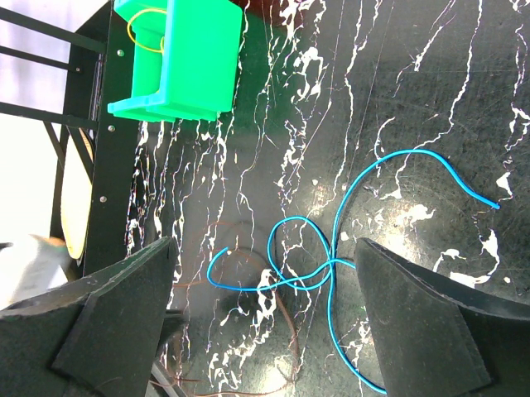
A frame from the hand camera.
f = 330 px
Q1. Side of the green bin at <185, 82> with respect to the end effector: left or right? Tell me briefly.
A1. To center on the green bin at <185, 82>, the arm must translate left.

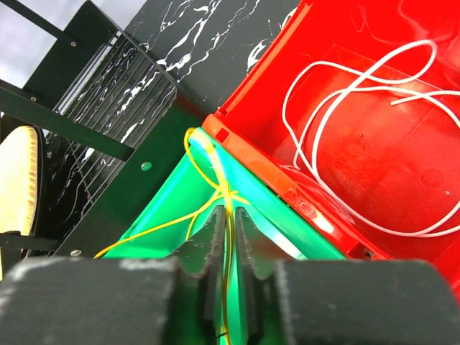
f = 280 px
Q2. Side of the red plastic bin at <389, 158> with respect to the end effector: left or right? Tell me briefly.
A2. To center on the red plastic bin at <389, 158>, the arm must translate right.

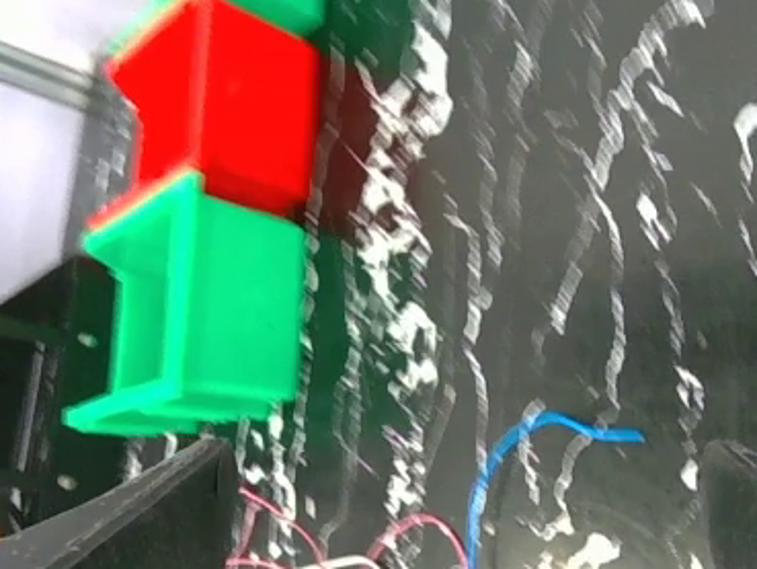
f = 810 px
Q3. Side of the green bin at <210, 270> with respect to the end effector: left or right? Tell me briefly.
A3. To center on the green bin at <210, 270>, the arm must translate left.

